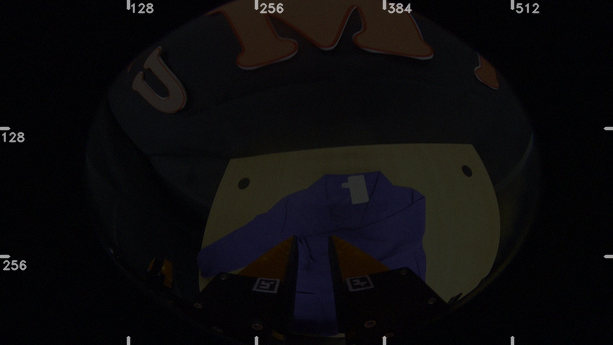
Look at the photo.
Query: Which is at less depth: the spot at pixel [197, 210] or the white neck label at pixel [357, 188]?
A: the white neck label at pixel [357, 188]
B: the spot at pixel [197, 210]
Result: A: the white neck label at pixel [357, 188]
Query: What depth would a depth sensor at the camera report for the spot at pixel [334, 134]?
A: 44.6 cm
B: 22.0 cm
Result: A: 44.6 cm
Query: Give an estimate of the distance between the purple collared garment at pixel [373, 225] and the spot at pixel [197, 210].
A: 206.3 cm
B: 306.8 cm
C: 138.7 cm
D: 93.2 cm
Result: D: 93.2 cm
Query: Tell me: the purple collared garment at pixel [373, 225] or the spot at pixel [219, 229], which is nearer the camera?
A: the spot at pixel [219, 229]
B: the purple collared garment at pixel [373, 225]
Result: B: the purple collared garment at pixel [373, 225]
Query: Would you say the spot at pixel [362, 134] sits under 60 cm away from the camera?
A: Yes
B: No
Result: A: Yes
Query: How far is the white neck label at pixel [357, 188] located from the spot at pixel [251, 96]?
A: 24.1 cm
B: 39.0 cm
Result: B: 39.0 cm
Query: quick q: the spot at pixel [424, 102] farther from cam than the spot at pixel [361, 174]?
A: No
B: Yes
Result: A: No
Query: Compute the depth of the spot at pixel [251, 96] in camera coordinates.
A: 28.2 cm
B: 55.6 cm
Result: A: 28.2 cm
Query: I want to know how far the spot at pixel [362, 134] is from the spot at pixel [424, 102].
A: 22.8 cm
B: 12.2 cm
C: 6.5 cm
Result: A: 22.8 cm
